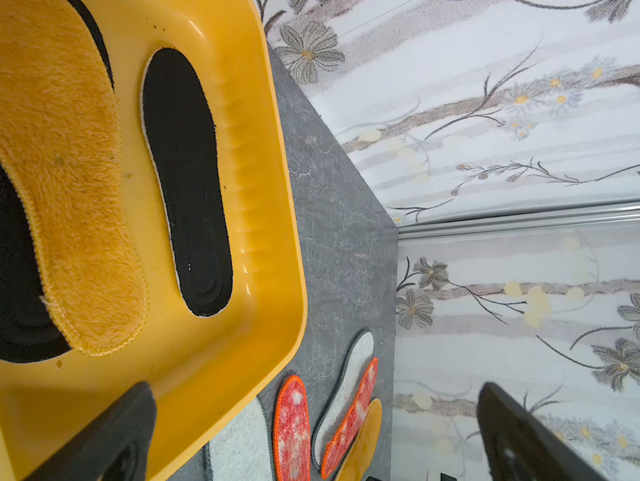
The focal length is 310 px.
### Which image half, left or right, should the arm drop a lid in so it shares a side with the orange-yellow insole at (35,87)?
left

### If the orange-yellow insole at (35,87) should be pushed away from the black insole at (178,125), do the fingers go on its left or right side in the camera image?
right

### Moving the black insole at (178,125) and the orange-yellow insole at (35,87) only sideways so that one eclipses the other as seen from the camera, which gets eclipsed, the black insole at (178,125) or the orange-yellow insole at (35,87)?
the black insole

